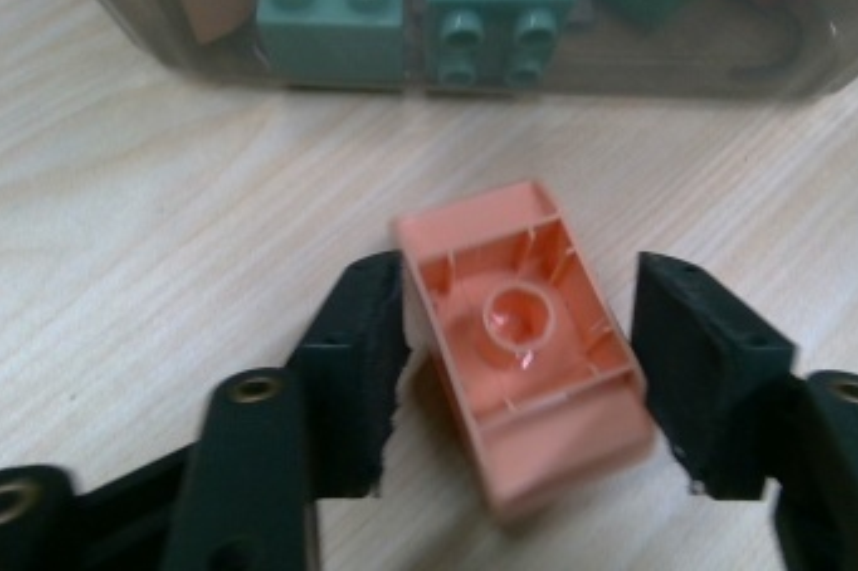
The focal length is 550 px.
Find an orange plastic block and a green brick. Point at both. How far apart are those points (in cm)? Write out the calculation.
Orange plastic block: at (537, 365), depth ~ 9.3 cm
Green brick: at (330, 8), depth ~ 11.8 cm
Gap in the image plane ~ 8.4 cm
Depth gap = 11.8 - 9.3 = 2.5 cm
Straight-line distance = sqrt(gap in the image plane**2 + depth gap**2) = sqrt(8.4**2 + 2.5**2) = 8.8 cm
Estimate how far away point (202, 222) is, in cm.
12.6
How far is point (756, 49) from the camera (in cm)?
12.6
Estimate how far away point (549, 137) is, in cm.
14.2
